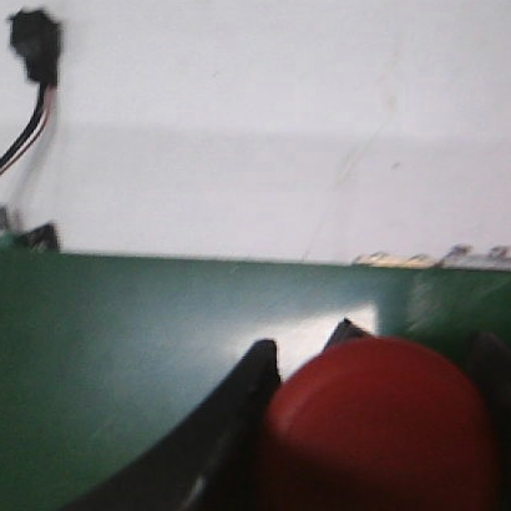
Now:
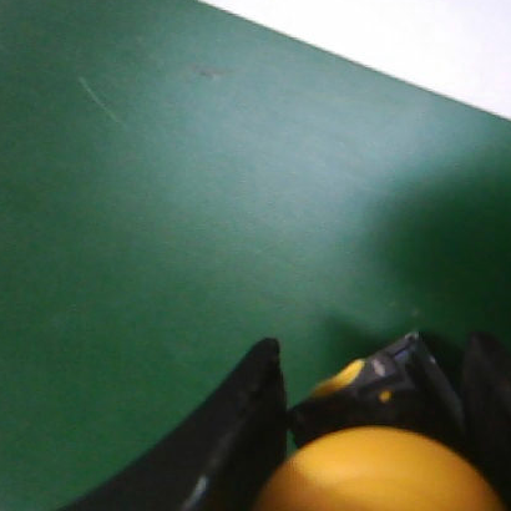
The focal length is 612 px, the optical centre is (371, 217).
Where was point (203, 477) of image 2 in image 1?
on the gripper
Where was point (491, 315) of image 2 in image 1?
hidden
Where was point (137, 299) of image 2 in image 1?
[38, 469]
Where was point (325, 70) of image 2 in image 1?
[134, 265]
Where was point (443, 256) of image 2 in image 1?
hidden
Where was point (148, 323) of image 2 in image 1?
[49, 484]
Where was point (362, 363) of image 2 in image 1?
hidden
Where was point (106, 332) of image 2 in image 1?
[20, 502]
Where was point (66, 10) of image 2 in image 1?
out of view
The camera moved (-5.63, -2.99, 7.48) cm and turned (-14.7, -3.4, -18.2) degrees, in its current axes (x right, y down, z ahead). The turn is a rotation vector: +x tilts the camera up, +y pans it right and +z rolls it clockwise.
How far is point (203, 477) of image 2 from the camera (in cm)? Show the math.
In image 1: it moves with the camera, so can't triangulate
Depth ≈ 7.1 cm
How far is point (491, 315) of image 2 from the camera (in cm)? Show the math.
In image 1: hidden, so can't triangulate
Depth ≈ 15.4 cm
